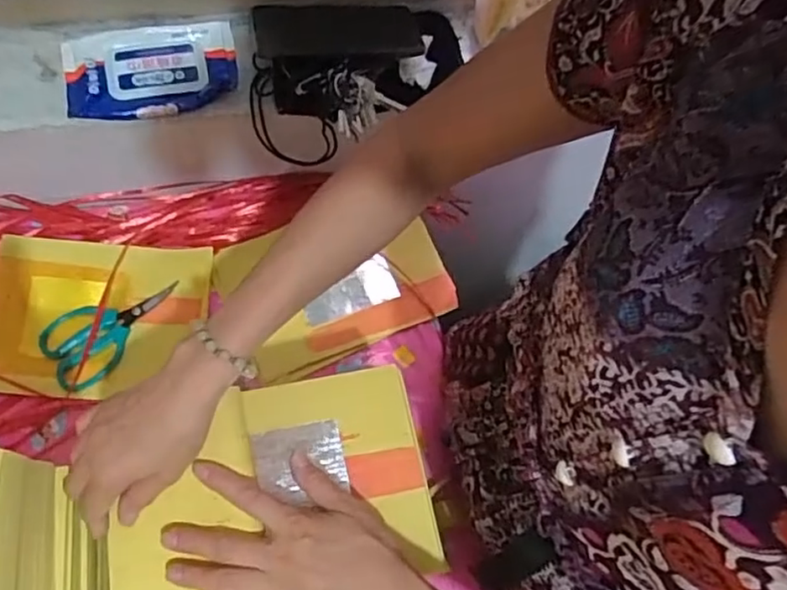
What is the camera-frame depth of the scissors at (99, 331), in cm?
66.9
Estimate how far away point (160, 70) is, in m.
0.63
